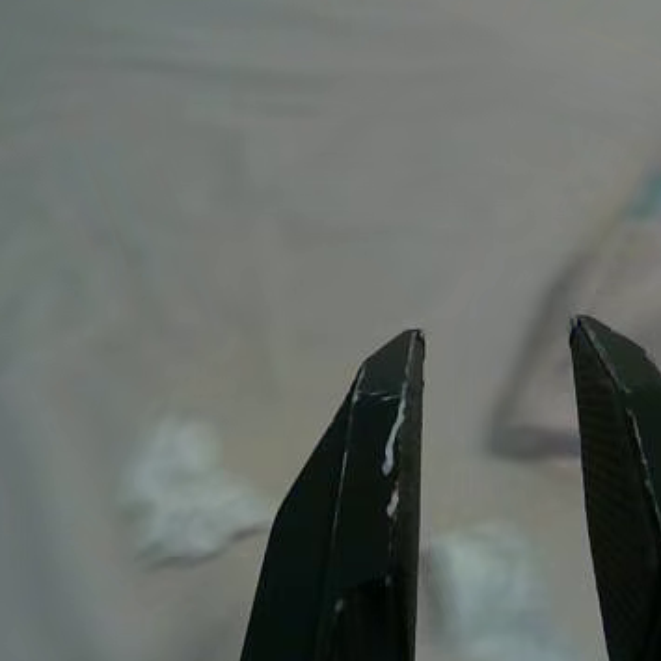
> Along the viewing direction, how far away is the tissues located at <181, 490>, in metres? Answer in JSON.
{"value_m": 0.355}
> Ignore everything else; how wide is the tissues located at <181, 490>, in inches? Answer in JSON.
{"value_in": 2.0}
